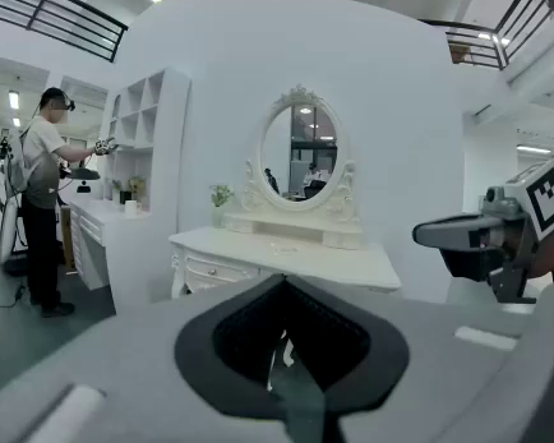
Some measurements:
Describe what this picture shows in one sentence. A white vanity with an ornate mirror stands against a pale wall, with a person near a white shelving unit on the left and gripper parts in the foreground.
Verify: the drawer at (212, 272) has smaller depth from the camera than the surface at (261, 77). yes
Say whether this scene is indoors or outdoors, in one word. Indoors
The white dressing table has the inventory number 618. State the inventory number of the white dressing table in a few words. Inventory number 618
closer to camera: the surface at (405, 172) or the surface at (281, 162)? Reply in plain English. Of the surface at (405, 172) and the surface at (281, 162), the camera is closer to the surface at (405, 172).
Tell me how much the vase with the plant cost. Can't tell from the photo.
